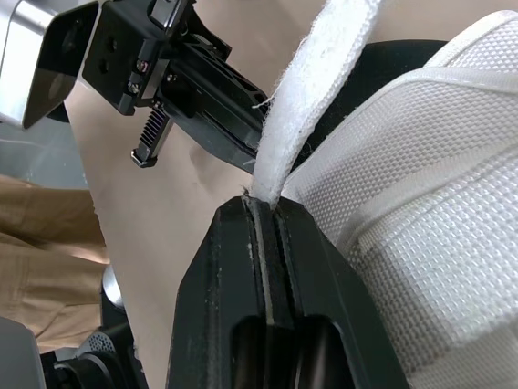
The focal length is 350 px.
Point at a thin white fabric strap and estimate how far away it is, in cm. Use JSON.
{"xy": [324, 60], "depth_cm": 7.3}
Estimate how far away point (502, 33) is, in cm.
10.2
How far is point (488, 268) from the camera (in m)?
0.06
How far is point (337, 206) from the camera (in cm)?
9.3
